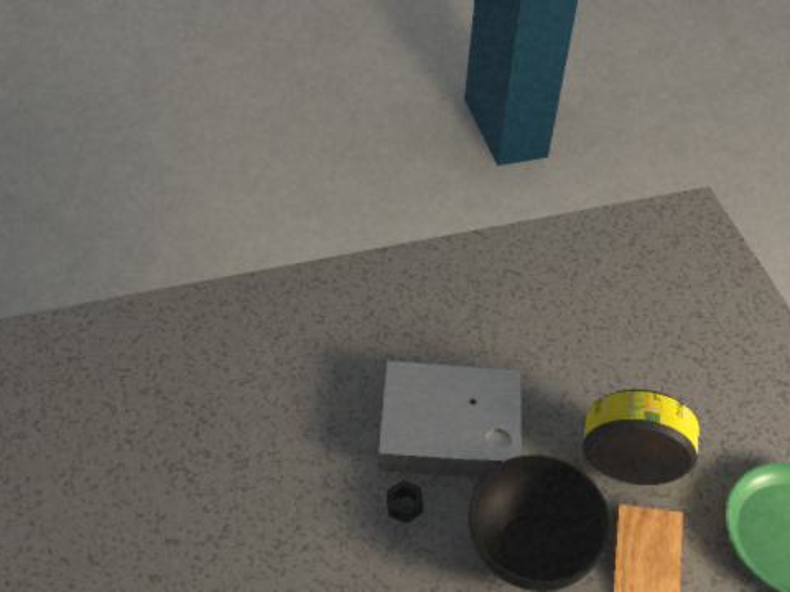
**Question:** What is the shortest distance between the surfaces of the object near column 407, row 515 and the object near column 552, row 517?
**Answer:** 0.039 meters

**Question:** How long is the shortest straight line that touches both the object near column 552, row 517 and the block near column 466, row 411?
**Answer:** 0.007 meters

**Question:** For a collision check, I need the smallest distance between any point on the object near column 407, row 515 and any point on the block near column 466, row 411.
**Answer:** 0.015 meters

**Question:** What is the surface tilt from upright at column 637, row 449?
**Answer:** 0 deg

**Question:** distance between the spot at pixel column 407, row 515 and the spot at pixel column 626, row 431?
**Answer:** 0.172 meters

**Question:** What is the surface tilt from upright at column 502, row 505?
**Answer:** 50 deg

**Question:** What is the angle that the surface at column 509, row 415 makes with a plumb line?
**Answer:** 90 deg

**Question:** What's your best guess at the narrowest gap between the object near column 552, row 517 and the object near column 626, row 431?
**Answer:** 0.022 meters

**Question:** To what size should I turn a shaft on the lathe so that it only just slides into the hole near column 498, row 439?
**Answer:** 0.020 meters

